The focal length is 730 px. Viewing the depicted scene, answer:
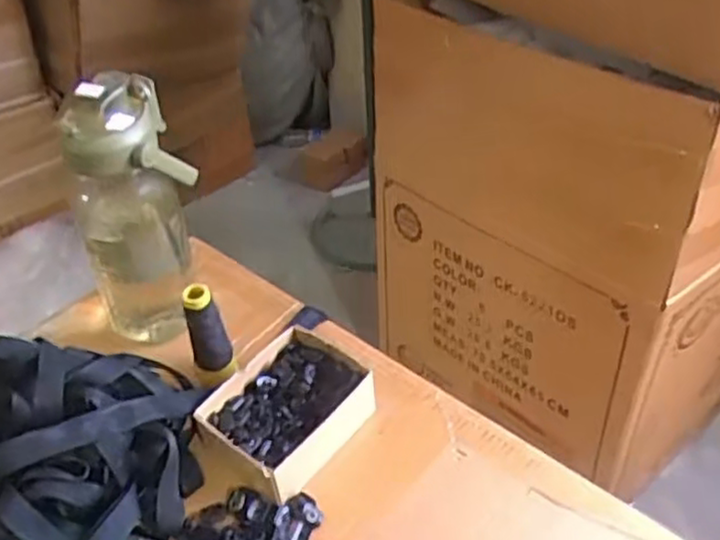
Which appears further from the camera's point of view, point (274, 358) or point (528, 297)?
point (528, 297)

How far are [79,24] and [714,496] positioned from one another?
5.507ft

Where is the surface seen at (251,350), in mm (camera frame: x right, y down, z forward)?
(-105, 77, 692)

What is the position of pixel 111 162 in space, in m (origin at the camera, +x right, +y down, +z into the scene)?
(-0.200, -0.087, 0.572)

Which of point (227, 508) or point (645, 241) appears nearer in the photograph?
point (227, 508)

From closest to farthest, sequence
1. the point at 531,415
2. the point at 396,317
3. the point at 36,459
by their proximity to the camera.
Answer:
the point at 36,459
the point at 531,415
the point at 396,317

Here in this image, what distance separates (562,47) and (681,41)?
0.846 feet

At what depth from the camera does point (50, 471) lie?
51.4 cm

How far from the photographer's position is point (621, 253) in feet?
3.488

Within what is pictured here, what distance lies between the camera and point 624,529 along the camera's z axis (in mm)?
552

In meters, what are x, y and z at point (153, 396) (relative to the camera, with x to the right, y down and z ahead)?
(-0.165, 0.101, 0.571)

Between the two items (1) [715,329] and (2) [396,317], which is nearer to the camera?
(1) [715,329]

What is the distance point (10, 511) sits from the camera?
1.619 feet

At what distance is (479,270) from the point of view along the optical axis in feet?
4.361

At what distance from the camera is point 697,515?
1.529m

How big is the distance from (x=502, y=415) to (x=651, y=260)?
51.9cm

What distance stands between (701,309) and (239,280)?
80.1 centimetres

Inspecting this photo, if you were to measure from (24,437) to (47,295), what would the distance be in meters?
1.222

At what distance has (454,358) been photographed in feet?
4.995

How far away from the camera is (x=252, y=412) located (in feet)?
2.014

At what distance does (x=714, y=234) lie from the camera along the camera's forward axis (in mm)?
1082

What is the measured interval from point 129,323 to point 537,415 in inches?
36.55

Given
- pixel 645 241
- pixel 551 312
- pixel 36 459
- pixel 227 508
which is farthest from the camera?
pixel 551 312
